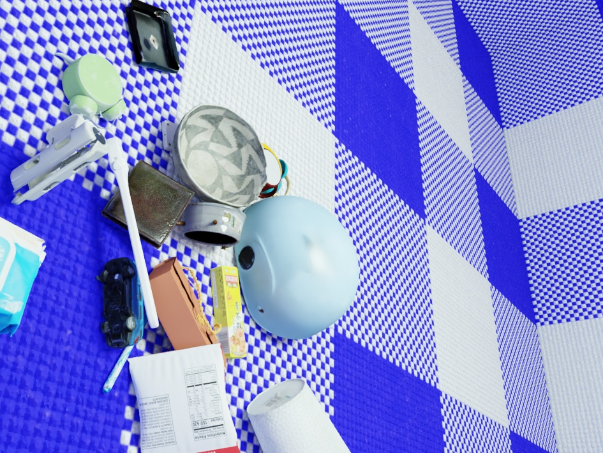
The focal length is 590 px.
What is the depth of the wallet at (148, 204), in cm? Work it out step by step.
Edges: (114, 193), (172, 229)
True size ≈ 10.0 cm
Apparent size = sqrt((172 - 114)^2 + (229 - 193)^2) = 68 px
Distance = focal length * true size / apparent size = 590 * 10.0 / 68 = 86.8 cm
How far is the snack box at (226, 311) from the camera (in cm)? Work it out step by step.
Edges: (224, 265), (231, 358)
True size ≈ 15.1 cm
Apparent size = sqrt((231 - 224)^2 + (358 - 265)^2) = 93 px
Distance = focal length * true size / apparent size = 590 * 15.1 / 93 = 95.8 cm
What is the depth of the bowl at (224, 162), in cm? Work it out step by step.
Edges: (217, 105), (217, 202)
True size ≈ 15.9 cm
Apparent size = 202 - 105 = 97 px
Distance = focal length * true size / apparent size = 590 * 15.9 / 97 = 96.7 cm
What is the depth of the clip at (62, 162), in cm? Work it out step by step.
Edges: (11, 201), (106, 140)
True size ≈ 14.1 cm
Apparent size = sqrt((106 - 11)^2 + (201 - 140)^2) = 113 px
Distance = focal length * true size / apparent size = 590 * 14.1 / 113 = 73.6 cm
